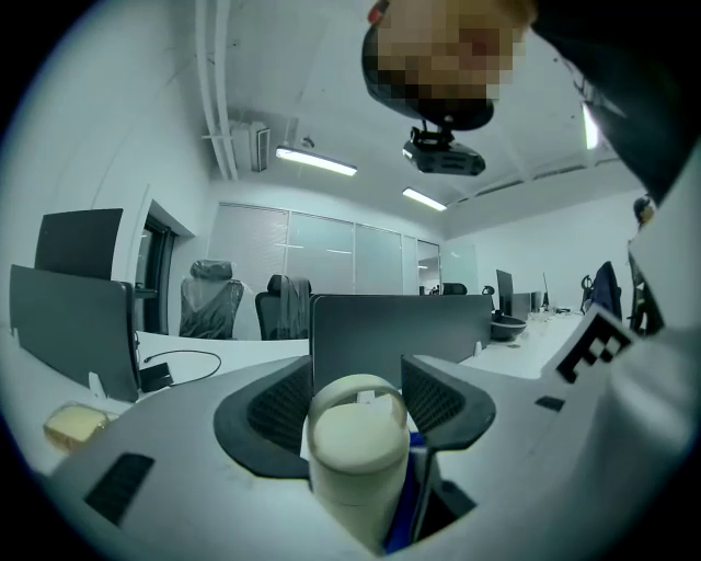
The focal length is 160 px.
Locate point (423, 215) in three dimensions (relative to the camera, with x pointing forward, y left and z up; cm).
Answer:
(393.6, -176.4, 161.4)

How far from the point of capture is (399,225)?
11.532 ft

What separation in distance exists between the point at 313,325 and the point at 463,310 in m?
0.516

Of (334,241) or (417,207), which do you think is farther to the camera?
(417,207)

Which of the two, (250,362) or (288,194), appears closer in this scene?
(250,362)

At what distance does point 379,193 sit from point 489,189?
8.658 feet

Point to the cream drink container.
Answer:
(355,445)

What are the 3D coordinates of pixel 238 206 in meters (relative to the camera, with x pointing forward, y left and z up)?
(2.146, 1.821, 1.113)

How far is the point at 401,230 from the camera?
138.91 inches

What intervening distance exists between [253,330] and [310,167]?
2.935 meters

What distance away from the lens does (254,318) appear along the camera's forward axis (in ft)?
3.735

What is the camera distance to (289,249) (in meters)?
2.477

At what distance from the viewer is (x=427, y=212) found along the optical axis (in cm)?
403.4

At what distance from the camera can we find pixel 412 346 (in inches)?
15.87

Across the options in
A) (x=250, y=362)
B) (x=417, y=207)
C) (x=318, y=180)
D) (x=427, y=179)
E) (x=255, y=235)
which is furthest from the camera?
(x=417, y=207)

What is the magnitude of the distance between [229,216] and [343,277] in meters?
2.098

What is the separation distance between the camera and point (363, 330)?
340 millimetres

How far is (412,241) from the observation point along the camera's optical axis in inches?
143.99
